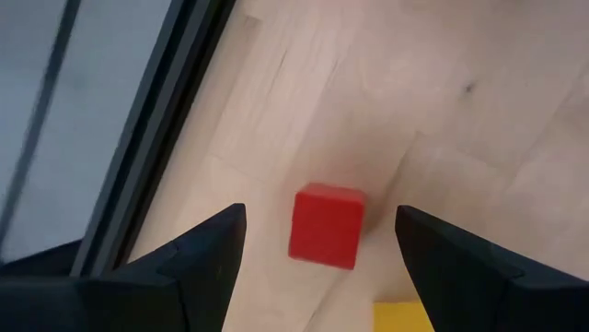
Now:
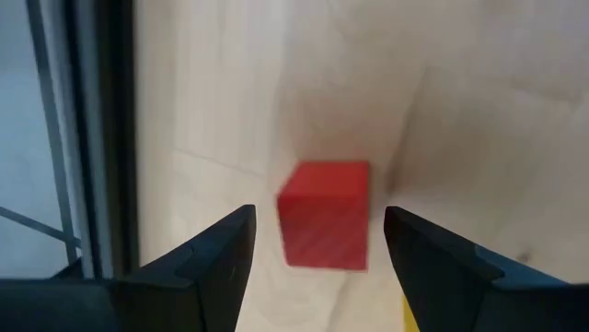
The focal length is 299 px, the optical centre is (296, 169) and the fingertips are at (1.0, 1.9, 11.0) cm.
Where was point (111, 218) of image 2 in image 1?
[130, 203]
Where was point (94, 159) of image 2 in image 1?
[142, 147]
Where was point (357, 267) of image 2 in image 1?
[347, 267]
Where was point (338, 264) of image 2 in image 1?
[332, 261]
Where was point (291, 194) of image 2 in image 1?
[303, 200]
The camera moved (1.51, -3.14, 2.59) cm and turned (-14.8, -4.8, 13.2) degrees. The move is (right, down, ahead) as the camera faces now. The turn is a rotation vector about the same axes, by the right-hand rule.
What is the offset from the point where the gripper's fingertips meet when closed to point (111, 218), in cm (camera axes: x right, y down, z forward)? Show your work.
In image 1: (130, 203)
Lens distortion: small
Corrected for the turn = (130, 203) rotated by (14.8, 4.8, -13.2) degrees = (166, 159)
Parallax in y = 159 - 218 = -59 px
Pixels from centre = 159 - 169 = -10 px
Depth = (focal length * move down - pixels from centre * move ahead) / parallax = (299 * (-3.14) - (-10) * 2.59) / (-59) = (-938.86 - (-25.9)) / (-59) = -912.96 / (-59) = 15.5 cm
Right of the camera = (x - centre x) * depth / focal length = (111 - 296) * 15.5 / 299 = -9.6 cm
Down from the camera = (y - centre y) * depth / focal length = (218 - 169) * 15.5 / 299 = 2.5 cm
From the fingertips = (right, down, depth) - fingertips = (-9.6, 2.5, 15.5) - (1.0, 1.9, 11.0) = (-10.6, 0.6, 4.5) cm
Between the fingers? no
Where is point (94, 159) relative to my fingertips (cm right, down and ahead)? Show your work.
In image 1: (142, 147)
Lens distortion: small
Corrected for the turn = (142, 147) rotated by (14.8, 4.8, -13.2) degrees = (158, 103)
Parallax in x = 158 - 94 = 64 px
Pixels from centre = 158 - 296 = -138 px
Depth = (focal length * move right - pixels from centre * move ahead) / parallax = (299 * 1.51 - (-138) * 2.59) / 64 = (451.49 - (-357.42)) / 64 = 808.91 / 64 = 12.6 cm
Right of the camera = (x - centre x) * depth / focal length = (94 - 296) * 12.6 / 299 = -8.5 cm
Down from the camera = (y - centre y) * depth / focal length = (159 - 169) * 12.6 / 299 = -0.4 cm
From the fingertips = (right, down, depth) - fingertips = (-8.5, -0.4, 12.6) - (1.0, 1.9, 11.0) = (-9.5, -2.3, 1.6) cm
Between the fingers? no
